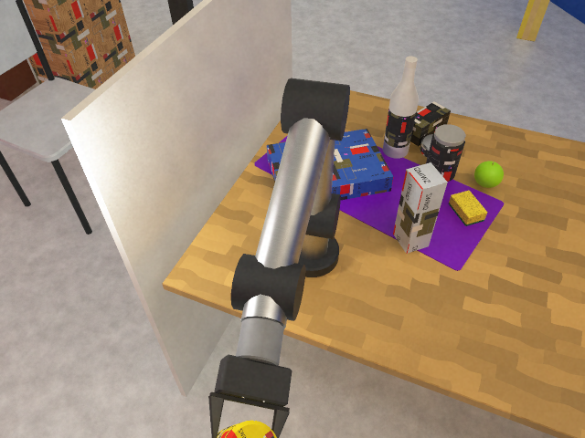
Distance of the bottle at (401, 113) from the lens? No need to be exact.

1.4 meters

What distance separates the sponge at (467, 208) from the camera? No need to be exact.

1.3 meters

Is the jar at (446, 150) nearer than 2 meters to the camera or not? Reply YES or NO.

YES

More than 5 meters between the camera and the point at (114, 306)? Reply YES or NO.

NO

What's the depth of the point at (438, 192) in this frame? No need to be exact.

1.1 meters

How far from the camera would you say the box at (419, 206) is? No need to be exact.

1.1 meters

Camera-wise, the point at (432, 224) or the point at (292, 422), which is closer?

the point at (432, 224)

